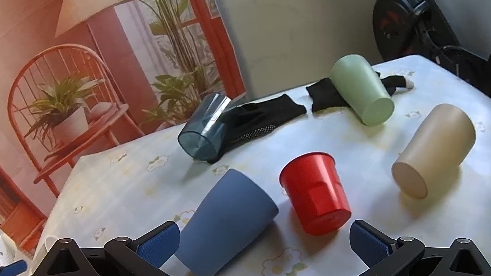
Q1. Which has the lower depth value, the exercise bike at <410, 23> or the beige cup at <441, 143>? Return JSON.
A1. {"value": "beige cup"}

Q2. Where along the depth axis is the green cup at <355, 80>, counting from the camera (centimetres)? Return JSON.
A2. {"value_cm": 34.9}

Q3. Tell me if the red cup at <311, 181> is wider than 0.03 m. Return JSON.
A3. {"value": true}

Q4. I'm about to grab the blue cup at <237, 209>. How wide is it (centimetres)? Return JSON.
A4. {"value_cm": 6.1}

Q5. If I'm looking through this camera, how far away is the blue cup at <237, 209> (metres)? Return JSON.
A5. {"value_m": 0.237}

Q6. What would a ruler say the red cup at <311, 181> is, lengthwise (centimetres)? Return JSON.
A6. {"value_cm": 8.1}

